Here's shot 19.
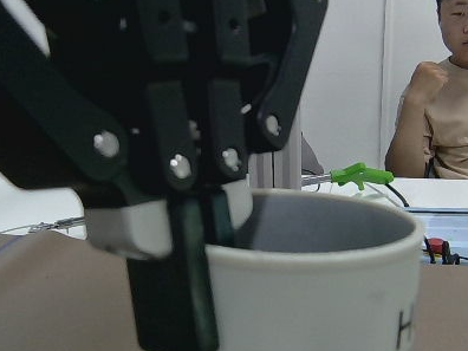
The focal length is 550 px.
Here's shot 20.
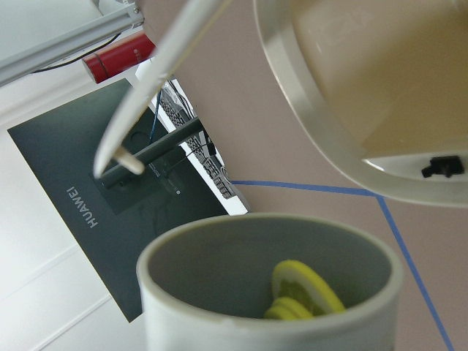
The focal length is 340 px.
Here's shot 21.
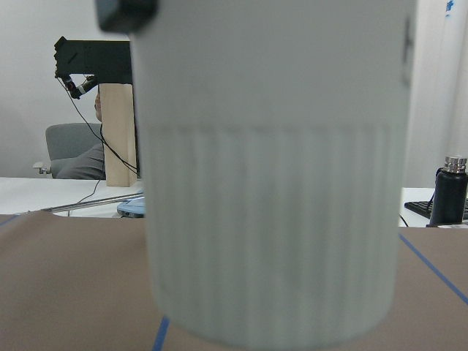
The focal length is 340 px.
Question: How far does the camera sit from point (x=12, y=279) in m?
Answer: That's 0.5 m.

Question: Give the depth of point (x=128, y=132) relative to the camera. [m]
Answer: I'd estimate 1.3 m.

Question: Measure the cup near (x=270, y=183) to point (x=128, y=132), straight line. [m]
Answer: About 1.2 m apart.

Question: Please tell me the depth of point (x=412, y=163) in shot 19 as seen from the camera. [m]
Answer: It's roughly 1.5 m from the lens.

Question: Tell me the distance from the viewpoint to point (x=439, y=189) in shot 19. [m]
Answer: It's 1.2 m away.

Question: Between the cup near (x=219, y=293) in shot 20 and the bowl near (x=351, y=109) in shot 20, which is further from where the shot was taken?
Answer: The bowl, by depth.

